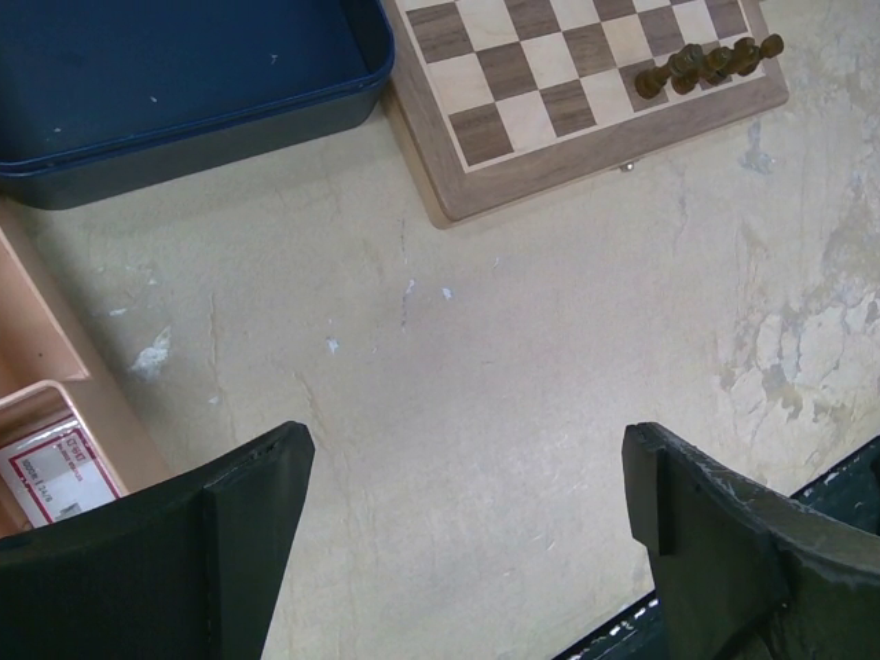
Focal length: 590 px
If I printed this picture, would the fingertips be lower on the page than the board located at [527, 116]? Yes.
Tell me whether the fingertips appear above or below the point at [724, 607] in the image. In the image, the fingertips are above the point at [724, 607].
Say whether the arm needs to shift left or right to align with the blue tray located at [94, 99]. It's left for the blue tray located at [94, 99].
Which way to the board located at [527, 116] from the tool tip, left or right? Looks like right.
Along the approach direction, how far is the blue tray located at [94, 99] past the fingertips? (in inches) Estimated 7.5 inches.
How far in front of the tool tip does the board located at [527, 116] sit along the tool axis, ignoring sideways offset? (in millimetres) Around 245 millimetres to go.
